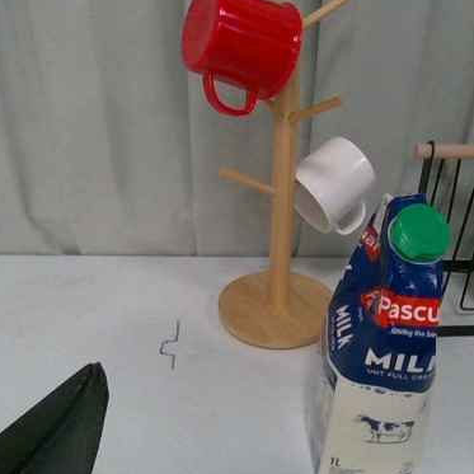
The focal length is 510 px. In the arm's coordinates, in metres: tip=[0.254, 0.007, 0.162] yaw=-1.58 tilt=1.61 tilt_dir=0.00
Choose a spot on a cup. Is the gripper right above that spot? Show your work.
Cup: at (333, 177)
Going straight down, the gripper lands: below the image
Gap right in the image ≈ 0.062 m
Gap up in the image ≈ 0.366 m
Image right, in the arm's axes = (cos(yaw), sin(yaw)) = (cos(-1.58), sin(-1.58)) = (-0.009, -1.000)
Image up, in the arm's axes = (-sin(yaw), cos(yaw)) = (1.000, -0.009)
Move = gap right * image right + gap up * image up = 0.062 * (-0.009, -1.000) + 0.366 * (1.000, -0.009) = (0.365, -0.065) m
New position = tip + move = (0.254, 0.007) + (0.365, -0.065) = (0.619, -0.058) m
Length of the move = sqrt(0.365^2 + (-0.065)^2) = 0.371 m
Lined up (within 0.02 m)? 0.371 >= 0.02, so no
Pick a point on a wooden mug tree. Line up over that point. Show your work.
Wooden mug tree: at (275, 308)
Going straight down, the gripper lands: below the image
Gap right in the image ≈ 0.016 m
Gap up in the image ≈ 0.361 m
Image right, in the arm's axes = (cos(yaw), sin(yaw)) = (cos(-1.58), sin(-1.58)) = (-0.009, -1.000)
Image up, in the arm's axes = (-sin(yaw), cos(yaw)) = (1.000, -0.009)
Move = gap right * image right + gap up * image up = 0.016 * (-0.009, -1.000) + 0.361 * (1.000, -0.009) = (0.361, -0.019) m
New position = tip + move = (0.254, 0.007) + (0.361, -0.019) = (0.615, -0.012) m
Length of the move = sqrt(0.361^2 + (-0.019)^2) = 0.361 m
Lined up before the move (within 0.02 m)? 0.361 >= 0.02, so no
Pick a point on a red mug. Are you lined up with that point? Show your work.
Red mug: at (240, 34)
Going straight down, the gripper lands: below the image
Gap right in the image ≈ -0.024 m
Gap up in the image ≈ 0.306 m
Image right, in the arm's axes = (cos(yaw), sin(yaw)) = (cos(-1.58), sin(-1.58)) = (-0.009, -1.000)
Image up, in the arm's axes = (-sin(yaw), cos(yaw)) = (1.000, -0.009)
Move = gap right * image right + gap up * image up = -0.024 * (-0.009, -1.000) + 0.306 * (1.000, -0.009) = (0.306, 0.021) m
New position = tip + move = (0.254, 0.007) + (0.306, 0.021) = (0.560, 0.028) m
Length of the move = sqrt(0.306^2 + 0.021^2) = 0.307 m
Lined up (within 0.02 m)? 0.307 >= 0.02, so no
